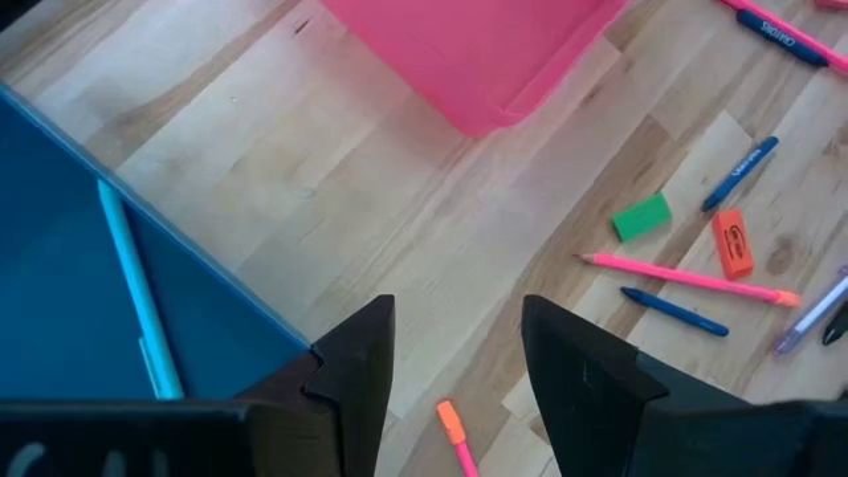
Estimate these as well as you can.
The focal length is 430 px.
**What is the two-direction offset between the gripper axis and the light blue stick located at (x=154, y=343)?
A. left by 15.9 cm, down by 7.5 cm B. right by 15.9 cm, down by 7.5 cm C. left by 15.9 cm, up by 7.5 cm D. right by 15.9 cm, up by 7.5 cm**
A. left by 15.9 cm, down by 7.5 cm

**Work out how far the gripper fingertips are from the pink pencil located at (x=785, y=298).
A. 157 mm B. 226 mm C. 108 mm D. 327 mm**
D. 327 mm

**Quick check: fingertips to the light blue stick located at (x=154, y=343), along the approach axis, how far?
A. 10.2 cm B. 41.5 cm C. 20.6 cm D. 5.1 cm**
A. 10.2 cm

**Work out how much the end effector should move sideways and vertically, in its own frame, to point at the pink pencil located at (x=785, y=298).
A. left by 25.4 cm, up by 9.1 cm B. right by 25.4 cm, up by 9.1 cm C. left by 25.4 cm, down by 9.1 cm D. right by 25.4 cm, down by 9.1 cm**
D. right by 25.4 cm, down by 9.1 cm

